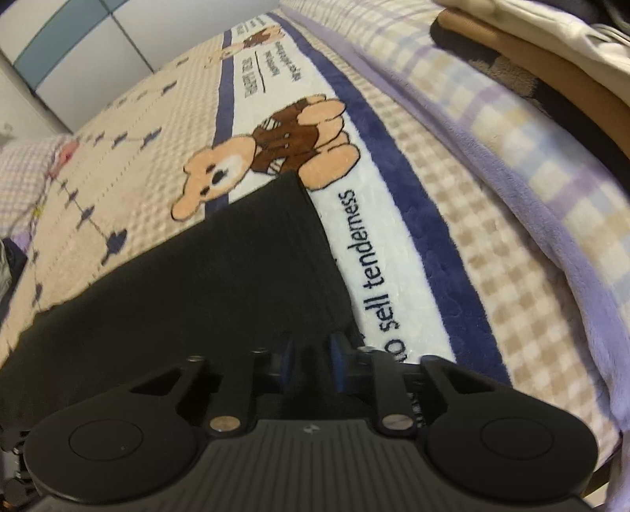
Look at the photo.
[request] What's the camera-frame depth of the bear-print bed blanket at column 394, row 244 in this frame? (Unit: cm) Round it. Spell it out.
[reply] Twenty-one centimetres
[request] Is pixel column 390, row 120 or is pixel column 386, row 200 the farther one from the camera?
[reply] Pixel column 390, row 120
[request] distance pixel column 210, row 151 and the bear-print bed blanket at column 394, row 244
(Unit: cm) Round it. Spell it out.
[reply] Twenty-nine centimetres
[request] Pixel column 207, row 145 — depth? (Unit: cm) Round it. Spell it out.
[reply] Thirty-eight centimetres
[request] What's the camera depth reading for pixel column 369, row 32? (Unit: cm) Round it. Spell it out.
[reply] Thirty centimetres
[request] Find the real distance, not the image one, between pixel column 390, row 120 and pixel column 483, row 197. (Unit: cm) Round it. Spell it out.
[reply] Fourteen centimetres
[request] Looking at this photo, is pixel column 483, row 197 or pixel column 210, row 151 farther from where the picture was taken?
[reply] Pixel column 210, row 151
